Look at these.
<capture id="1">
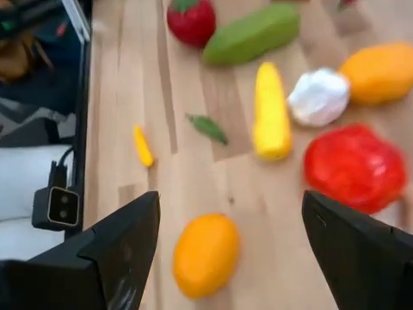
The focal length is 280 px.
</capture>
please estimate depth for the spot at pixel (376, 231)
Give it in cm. 7.0
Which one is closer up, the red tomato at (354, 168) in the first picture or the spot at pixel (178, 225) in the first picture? red tomato at (354, 168) in the first picture
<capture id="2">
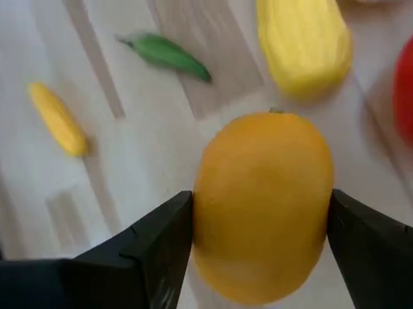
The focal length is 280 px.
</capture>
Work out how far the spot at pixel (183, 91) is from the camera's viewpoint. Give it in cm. 17.3
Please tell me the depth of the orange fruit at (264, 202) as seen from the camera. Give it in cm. 8.8
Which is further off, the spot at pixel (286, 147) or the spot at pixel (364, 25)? spot at pixel (364, 25)
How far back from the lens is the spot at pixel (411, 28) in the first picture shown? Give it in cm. 30.9
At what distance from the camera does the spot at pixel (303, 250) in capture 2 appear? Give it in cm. 9.1
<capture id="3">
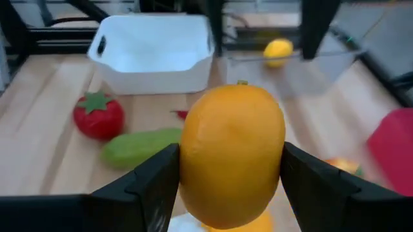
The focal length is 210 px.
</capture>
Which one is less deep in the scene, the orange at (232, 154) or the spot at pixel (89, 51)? orange at (232, 154)
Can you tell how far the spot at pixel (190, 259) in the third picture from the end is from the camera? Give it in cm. 24.2
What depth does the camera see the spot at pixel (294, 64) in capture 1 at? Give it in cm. 34.2
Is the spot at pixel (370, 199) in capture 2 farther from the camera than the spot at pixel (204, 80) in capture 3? nope
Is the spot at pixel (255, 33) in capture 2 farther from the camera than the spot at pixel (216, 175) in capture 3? yep
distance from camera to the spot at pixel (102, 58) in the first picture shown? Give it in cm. 46.8
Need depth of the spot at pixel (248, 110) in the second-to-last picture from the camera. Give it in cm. 15.7
